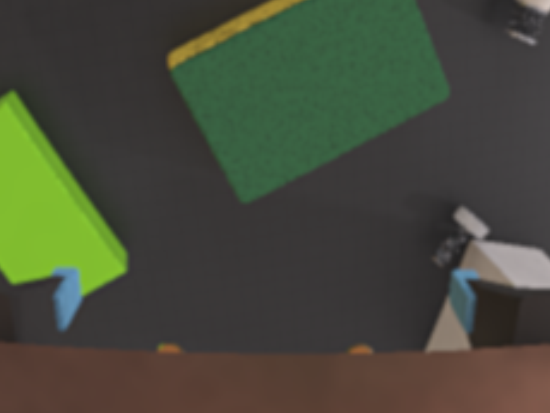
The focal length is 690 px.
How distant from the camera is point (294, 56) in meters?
0.273

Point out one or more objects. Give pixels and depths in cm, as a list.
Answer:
- box [22,198]: 28.6 cm
- sponge [311,75]: 27.8 cm
- bolt [459,234]: 35.0 cm

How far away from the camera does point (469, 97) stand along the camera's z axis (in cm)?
33.2

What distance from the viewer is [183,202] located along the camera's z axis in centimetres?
32.5

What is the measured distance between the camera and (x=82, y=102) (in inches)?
11.61

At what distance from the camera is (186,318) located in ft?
1.153

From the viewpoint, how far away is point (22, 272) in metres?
0.300

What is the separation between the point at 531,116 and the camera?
34.4cm
